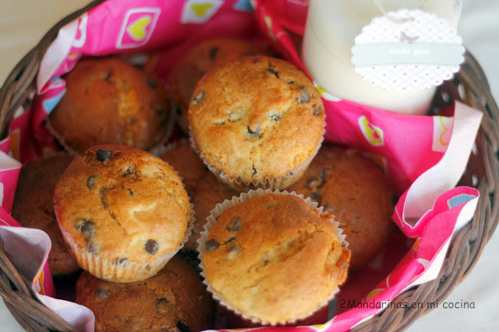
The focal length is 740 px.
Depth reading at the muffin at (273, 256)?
around 329 mm
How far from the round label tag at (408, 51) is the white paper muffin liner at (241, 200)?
around 109 mm
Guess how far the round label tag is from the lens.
around 354 mm
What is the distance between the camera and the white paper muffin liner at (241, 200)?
around 370 mm
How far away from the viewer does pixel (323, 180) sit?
around 398 mm
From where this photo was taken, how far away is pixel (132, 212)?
around 342 mm
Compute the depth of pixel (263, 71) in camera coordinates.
around 380 mm
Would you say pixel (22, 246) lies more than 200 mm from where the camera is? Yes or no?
yes
